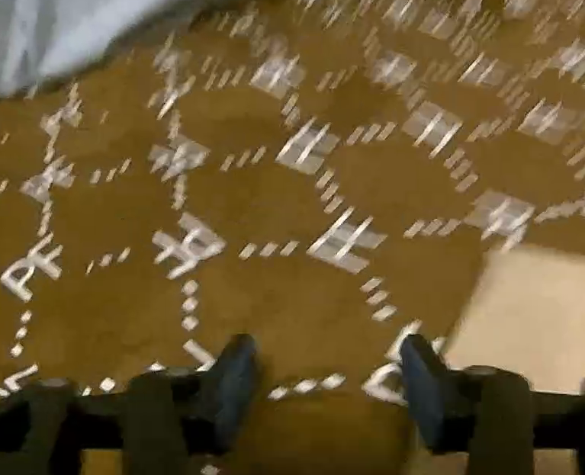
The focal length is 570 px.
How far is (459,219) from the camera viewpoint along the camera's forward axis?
0.828 feet

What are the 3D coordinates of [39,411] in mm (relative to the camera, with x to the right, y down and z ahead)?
(-43, 29, 85)

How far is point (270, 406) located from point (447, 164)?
16.6 cm

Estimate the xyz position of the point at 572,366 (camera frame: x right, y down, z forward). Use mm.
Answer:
(93, 44, 170)

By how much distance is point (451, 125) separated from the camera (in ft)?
1.026

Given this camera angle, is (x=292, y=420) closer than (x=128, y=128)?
Yes

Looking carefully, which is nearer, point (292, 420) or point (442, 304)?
point (292, 420)

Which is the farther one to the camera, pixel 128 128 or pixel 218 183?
pixel 128 128

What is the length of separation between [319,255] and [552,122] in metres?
0.188

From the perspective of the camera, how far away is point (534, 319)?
0.614 feet

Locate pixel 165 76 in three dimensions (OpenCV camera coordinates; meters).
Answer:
(-0.085, -0.106, 0.358)

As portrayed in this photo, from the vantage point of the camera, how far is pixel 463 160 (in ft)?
0.942

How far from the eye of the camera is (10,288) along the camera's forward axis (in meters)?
0.218

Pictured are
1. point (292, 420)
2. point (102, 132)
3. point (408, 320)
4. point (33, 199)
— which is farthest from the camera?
point (102, 132)

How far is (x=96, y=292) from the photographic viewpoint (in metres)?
0.216

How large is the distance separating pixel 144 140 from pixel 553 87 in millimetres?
271

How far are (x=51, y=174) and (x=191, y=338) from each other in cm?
14.3

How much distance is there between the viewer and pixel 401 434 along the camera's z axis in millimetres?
169

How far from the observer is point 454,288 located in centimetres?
21.9

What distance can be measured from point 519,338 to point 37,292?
0.186 m

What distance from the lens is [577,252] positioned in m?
0.236

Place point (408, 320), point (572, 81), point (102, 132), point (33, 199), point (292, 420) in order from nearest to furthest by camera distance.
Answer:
point (292, 420), point (408, 320), point (33, 199), point (102, 132), point (572, 81)

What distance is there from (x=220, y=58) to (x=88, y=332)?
0.779ft
